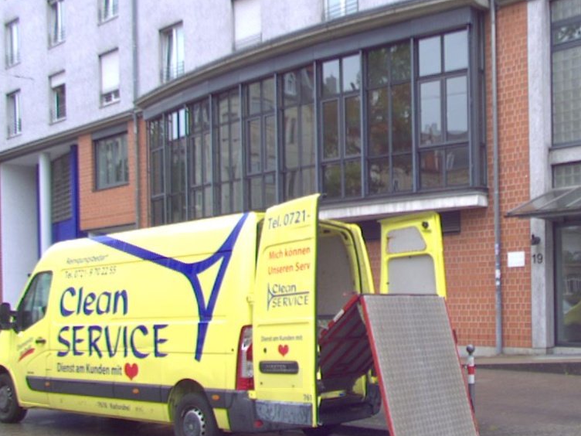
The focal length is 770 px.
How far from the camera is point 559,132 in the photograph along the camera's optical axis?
15286 mm

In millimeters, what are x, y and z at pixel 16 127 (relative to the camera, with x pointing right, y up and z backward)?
(-10698, 3357, -32987)

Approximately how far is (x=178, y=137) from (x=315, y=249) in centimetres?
1706

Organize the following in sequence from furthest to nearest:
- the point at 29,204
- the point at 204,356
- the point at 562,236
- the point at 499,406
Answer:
1. the point at 29,204
2. the point at 562,236
3. the point at 499,406
4. the point at 204,356

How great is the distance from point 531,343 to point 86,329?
9.06m

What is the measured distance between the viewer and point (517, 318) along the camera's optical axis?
1512 cm

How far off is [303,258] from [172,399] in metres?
2.47

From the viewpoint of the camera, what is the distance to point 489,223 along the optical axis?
51.8 feet

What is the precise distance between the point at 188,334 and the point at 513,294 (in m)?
9.13

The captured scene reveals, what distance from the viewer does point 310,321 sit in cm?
664

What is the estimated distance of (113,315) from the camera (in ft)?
29.7

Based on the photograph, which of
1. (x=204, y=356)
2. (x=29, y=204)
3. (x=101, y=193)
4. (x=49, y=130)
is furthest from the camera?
(x=29, y=204)

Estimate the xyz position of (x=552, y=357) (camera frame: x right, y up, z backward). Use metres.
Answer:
(4.98, -2.55, -13.94)

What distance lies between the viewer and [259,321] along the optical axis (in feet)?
23.8

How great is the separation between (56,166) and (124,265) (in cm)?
2501

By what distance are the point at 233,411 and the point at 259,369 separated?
1.66ft

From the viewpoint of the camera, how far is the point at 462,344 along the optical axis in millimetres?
7768

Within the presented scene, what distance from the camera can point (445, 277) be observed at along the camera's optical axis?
26.5 ft

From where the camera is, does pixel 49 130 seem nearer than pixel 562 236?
No

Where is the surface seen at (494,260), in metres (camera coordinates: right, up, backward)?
(4.23, -0.83, -15.64)

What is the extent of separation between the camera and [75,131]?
2864cm

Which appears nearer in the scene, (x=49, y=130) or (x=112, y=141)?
(x=112, y=141)

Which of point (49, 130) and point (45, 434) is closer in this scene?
point (45, 434)
